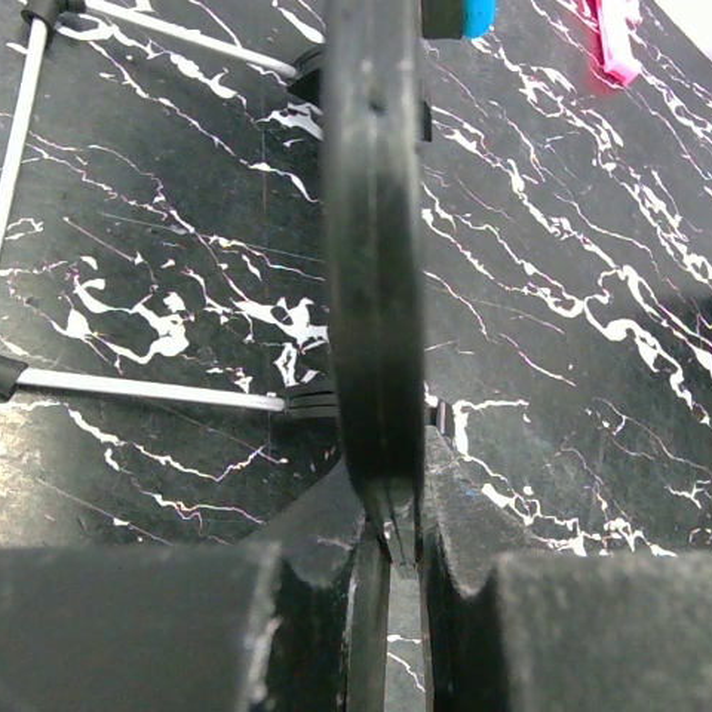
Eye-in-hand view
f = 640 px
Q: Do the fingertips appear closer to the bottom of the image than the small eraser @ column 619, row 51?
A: Yes.
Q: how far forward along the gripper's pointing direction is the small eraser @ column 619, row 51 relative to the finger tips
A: ~16.1 inches.
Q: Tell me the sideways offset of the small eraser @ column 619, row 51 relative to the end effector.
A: Right: 6.1 inches.
